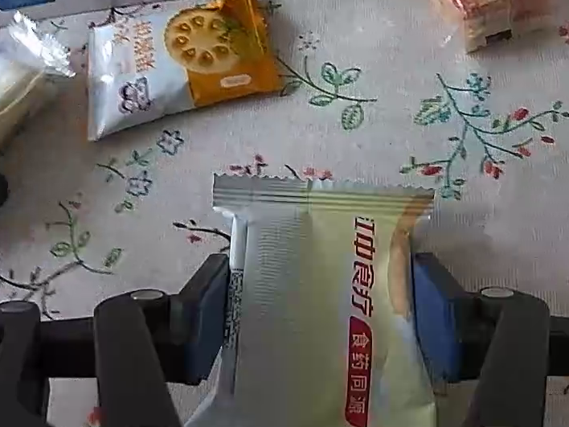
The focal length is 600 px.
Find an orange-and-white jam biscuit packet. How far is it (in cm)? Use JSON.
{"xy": [157, 64], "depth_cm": 20.5}
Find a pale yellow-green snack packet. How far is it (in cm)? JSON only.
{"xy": [318, 347], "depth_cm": 12.1}
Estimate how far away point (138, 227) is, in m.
0.189
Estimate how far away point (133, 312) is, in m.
0.089
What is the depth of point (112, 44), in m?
0.213
